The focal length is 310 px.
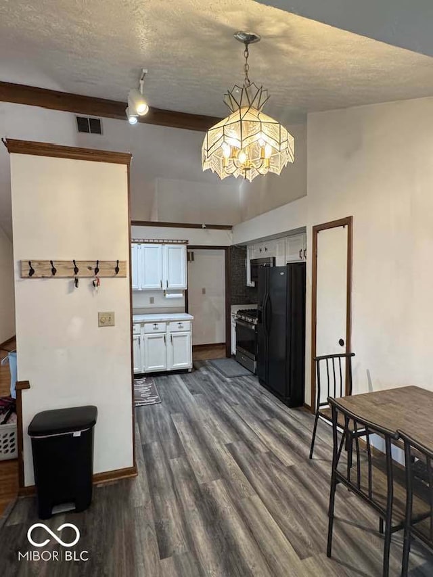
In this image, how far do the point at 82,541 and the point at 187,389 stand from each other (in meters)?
2.45

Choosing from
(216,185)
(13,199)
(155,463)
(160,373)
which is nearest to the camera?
(13,199)

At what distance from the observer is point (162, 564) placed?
169cm

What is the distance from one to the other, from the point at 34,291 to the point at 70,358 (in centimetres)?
55

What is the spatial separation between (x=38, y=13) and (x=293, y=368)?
3.71m

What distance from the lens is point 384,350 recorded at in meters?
2.59

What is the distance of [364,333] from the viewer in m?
2.79

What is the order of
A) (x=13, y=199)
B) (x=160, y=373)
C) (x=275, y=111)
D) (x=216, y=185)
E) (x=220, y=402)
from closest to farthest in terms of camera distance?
(x=13, y=199)
(x=275, y=111)
(x=220, y=402)
(x=160, y=373)
(x=216, y=185)

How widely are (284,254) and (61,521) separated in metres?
3.75

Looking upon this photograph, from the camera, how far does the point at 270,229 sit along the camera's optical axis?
14.4 ft

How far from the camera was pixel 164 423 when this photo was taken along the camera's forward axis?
331cm

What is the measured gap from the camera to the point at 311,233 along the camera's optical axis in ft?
11.5

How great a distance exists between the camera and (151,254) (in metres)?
5.12

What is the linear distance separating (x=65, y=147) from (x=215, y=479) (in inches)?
107

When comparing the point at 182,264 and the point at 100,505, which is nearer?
the point at 100,505

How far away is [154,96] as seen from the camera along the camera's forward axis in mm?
2773

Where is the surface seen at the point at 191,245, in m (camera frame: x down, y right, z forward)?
(-0.79, -0.46, 5.72)

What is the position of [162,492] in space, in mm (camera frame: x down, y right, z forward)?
(1501, -400, 2270)

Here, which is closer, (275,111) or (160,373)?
(275,111)

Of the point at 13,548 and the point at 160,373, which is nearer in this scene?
the point at 13,548

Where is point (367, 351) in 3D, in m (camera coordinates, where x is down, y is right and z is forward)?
(0.56, 1.35, 2.77)

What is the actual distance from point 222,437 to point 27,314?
6.74 ft

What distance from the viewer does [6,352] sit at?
19.5 ft
